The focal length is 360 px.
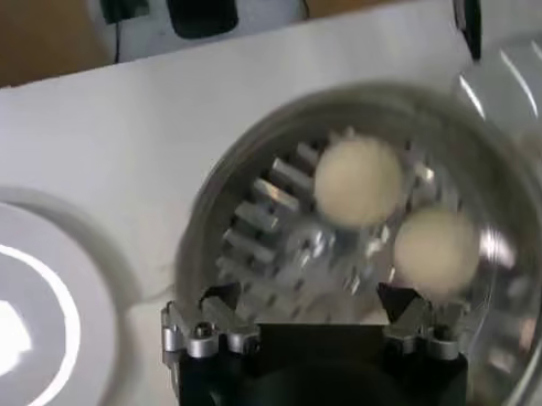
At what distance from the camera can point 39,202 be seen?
0.44 meters

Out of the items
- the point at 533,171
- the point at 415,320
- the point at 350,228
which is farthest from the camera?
the point at 350,228

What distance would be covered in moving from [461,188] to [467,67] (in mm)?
254

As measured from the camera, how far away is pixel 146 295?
0.46 meters

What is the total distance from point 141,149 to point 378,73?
322mm

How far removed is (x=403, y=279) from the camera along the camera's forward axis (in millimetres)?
314

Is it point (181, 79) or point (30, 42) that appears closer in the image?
point (181, 79)

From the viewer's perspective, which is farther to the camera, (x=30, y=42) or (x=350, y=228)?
(x=30, y=42)

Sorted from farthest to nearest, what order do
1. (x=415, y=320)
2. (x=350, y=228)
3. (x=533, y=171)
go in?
(x=350, y=228)
(x=533, y=171)
(x=415, y=320)

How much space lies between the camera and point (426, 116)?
295mm

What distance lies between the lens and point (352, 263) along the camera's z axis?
325mm

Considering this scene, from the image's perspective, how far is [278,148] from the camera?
316mm

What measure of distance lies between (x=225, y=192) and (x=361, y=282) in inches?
5.80

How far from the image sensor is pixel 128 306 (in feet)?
1.49

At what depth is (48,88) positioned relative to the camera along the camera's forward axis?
444 mm

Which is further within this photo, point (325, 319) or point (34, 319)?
point (34, 319)

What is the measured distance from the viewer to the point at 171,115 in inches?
17.97

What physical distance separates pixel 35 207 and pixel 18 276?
8.2 centimetres

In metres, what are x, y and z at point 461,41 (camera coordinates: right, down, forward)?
(0.267, -0.226, 0.487)

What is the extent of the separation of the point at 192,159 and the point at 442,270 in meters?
0.31

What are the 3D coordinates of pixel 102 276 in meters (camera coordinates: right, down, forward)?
(-0.199, 0.087, 0.438)

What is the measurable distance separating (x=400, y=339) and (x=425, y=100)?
19.5cm

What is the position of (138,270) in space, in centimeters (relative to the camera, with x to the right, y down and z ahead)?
(-16.2, 8.4, 45.4)
